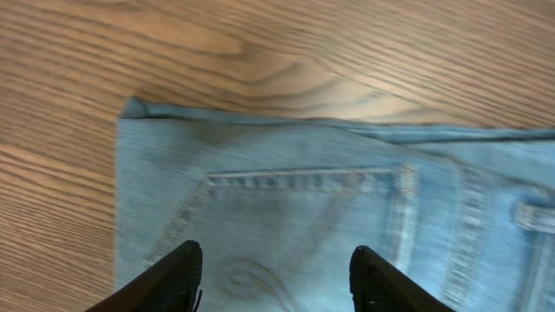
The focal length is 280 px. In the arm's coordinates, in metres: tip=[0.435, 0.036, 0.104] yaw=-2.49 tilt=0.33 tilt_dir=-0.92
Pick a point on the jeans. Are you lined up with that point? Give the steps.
Jeans: at (303, 187)
Going straight down, the gripper lands at: (277, 183)
Gap right in the image: about 0.019 m
Gap up in the image: about -0.003 m
Image right, in the arm's axes = (cos(yaw), sin(yaw)) = (cos(-2.49), sin(-2.49)) = (-0.795, -0.606)
Image up, in the arm's axes = (-sin(yaw), cos(yaw)) = (0.606, -0.795)
Move = gap right * image right + gap up * image up = 0.019 * (-0.795, -0.606) + (-0.003) * (0.606, -0.795) = (-0.017, -0.009) m
Goal = tip + move = (0.435, 0.036) + (-0.017, -0.009) = (0.418, 0.027) m
Length of the move = sqrt((-0.017)^2 + (-0.009)^2) = 0.019 m
Lined up (within 0.02 m)? 0.019 < 0.02, so yes
